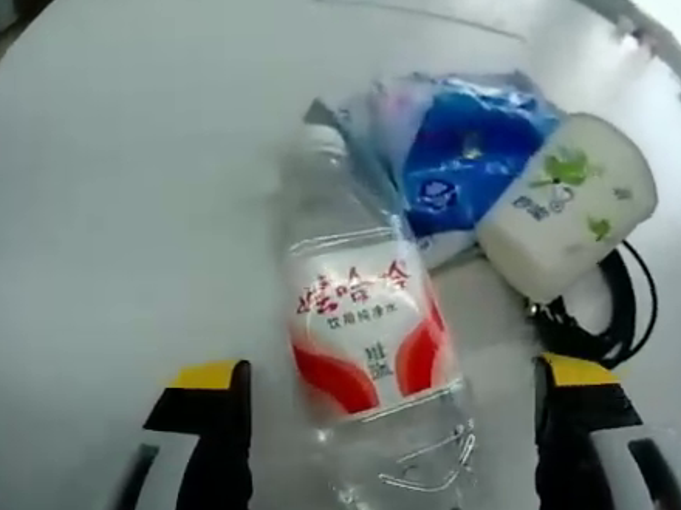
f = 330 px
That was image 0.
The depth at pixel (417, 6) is 29.6 centimetres.
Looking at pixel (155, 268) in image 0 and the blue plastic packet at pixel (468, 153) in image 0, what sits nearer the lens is pixel (155, 268) in image 0.
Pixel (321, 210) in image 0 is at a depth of 11.5 centimetres.
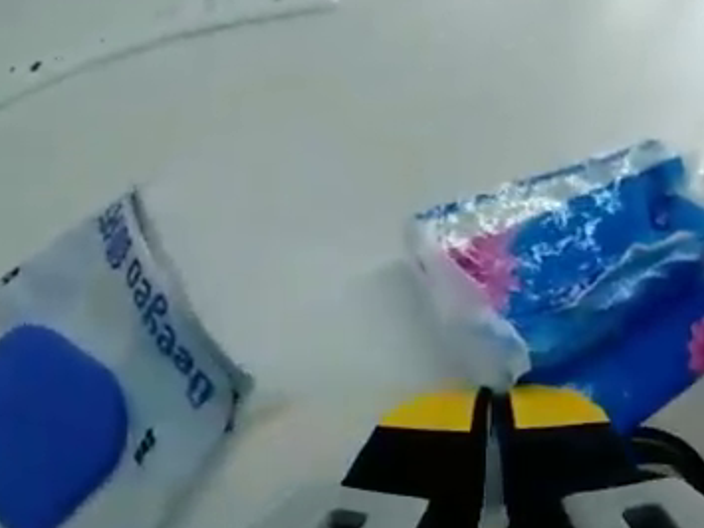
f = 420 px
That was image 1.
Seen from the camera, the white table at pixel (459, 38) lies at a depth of 23.2 centimetres.
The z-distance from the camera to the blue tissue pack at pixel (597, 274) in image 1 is 12.4 centimetres.
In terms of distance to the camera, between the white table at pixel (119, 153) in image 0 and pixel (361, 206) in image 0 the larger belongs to the white table at pixel (119, 153) in image 0.
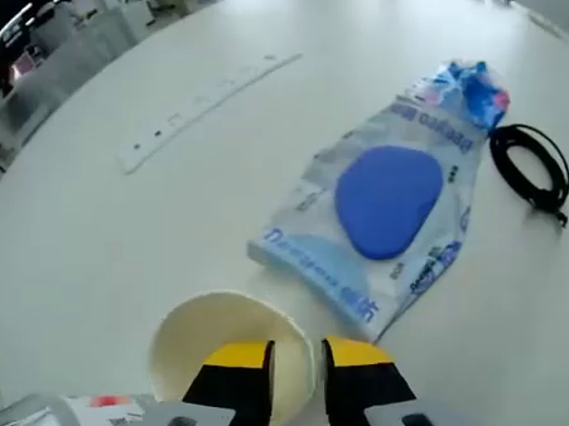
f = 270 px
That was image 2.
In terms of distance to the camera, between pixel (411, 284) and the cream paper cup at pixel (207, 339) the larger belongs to pixel (411, 284).
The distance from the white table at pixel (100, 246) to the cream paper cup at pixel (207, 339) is 21.4 centimetres.
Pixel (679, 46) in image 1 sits 25.6 centimetres from the camera.
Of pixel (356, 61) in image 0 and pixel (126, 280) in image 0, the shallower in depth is pixel (126, 280) in image 0.
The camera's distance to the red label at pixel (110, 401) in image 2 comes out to 8.6 centimetres.
